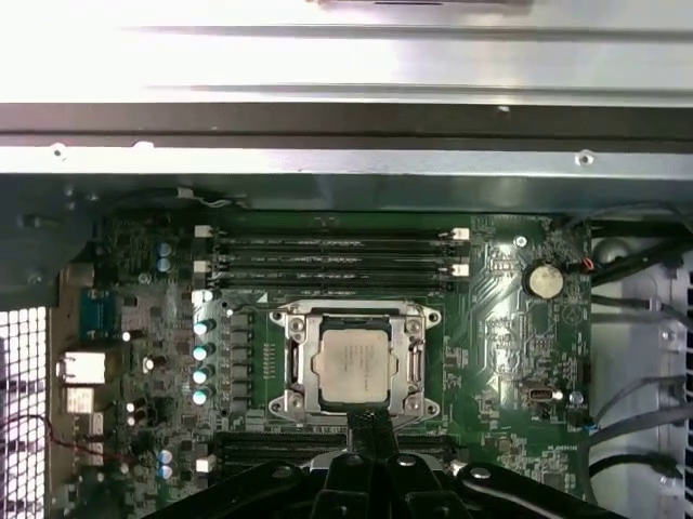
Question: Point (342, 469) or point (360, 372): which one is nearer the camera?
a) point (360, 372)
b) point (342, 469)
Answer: b

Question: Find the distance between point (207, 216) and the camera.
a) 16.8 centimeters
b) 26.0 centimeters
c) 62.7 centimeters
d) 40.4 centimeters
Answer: b

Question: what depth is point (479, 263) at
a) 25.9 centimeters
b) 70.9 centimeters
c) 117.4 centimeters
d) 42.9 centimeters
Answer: a

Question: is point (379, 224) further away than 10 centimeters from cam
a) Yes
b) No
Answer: a

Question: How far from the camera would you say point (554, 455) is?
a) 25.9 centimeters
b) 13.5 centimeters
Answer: a

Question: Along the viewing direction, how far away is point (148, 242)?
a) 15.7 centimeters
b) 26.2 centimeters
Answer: b

